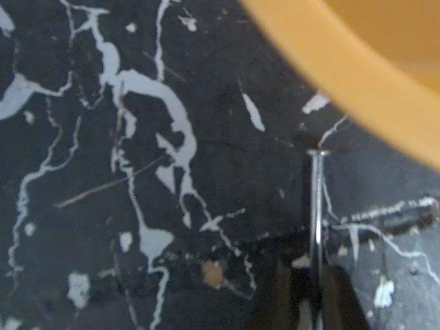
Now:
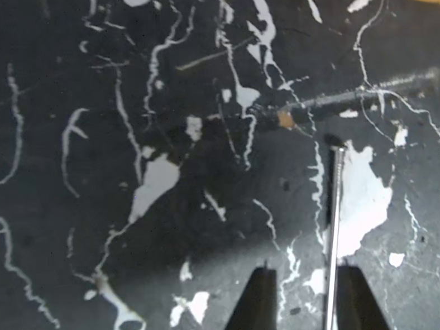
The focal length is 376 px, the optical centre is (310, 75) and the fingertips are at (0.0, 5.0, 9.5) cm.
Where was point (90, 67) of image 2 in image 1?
out of view
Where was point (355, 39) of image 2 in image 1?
[315, 152]
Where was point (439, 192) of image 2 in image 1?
out of view
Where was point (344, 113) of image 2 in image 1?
[298, 260]
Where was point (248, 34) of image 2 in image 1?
[158, 153]
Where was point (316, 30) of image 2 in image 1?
[257, 142]
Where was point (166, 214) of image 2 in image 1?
out of view
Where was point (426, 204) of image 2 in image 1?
out of view
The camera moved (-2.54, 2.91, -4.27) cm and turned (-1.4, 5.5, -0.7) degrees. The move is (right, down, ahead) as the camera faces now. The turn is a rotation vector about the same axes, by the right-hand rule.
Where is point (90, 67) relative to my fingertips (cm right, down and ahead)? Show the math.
Match in image 1: out of view, so can't triangulate
Depth ≈ 12.3 cm
Right of the camera = (x - centre x) · depth / focal length = (90 - 310) · 12.3 / 376 = -7.2 cm
Down from the camera = (y - centre y) · depth / focal length = (67 - 75) · 12.3 / 376 = -0.3 cm
From the fingertips = (right, down, depth) - fingertips = (-7.2, -0.3, 12.3) - (0.0, 5.0, 9.5) = (-7.2, -5.3, 2.8) cm
Between the fingers? no
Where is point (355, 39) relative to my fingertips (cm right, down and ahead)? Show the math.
Match in image 1: (315, 152)
Lens distortion: small
Without the rotation = (315, 152) rotated by (1.4, -5.5, 0.7) degrees = (278, 143)
Disparity in y = 143 - 39 = 104 px
Pixels from centre = 143 - 75 = 68 px
Depth = (focal length · move down - pixels from centre · move ahead) / disparity = (376 · 2.91 - 68 · (-4.27)) / 104 = (1094.16 - (-290.36)) / 104 = 1384.52 / 104 = 13.3 cm
Right of the camera = (x - centre x) · depth / focal length = (355 - 310) · 13.3 / 376 = 1.6 cm
Down from the camera = (y - centre y) · depth / focal length = (39 - 75) · 13.3 / 376 = -1.3 cm
From the fingertips = (right, down, depth) - fingertips = (1.6, -1.3, 13.3) - (0.0, 5.0, 9.5) = (1.6, -6.3, 3.8) cm
Between the fingers? no
